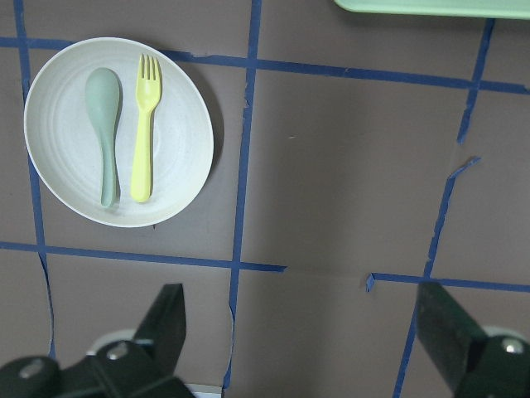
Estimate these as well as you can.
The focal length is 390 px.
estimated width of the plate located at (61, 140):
8in.
